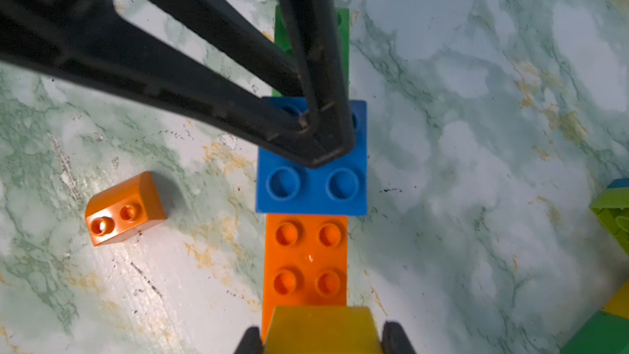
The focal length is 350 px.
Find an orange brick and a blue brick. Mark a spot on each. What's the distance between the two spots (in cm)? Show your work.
Orange brick: pixel (124, 209), depth: about 19.3 cm
Blue brick: pixel (296, 189), depth: about 9.6 cm
Gap across the image: about 9.9 cm
Depth gap = 19.3 - 9.6 = 9.7 cm
Distance = sqrt(gap across the image^2 + depth gap^2) = sqrt(9.9^2 + 9.7^2) = 13.9 cm
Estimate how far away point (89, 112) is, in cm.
22.9
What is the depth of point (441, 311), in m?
0.222
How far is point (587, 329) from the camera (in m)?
0.222
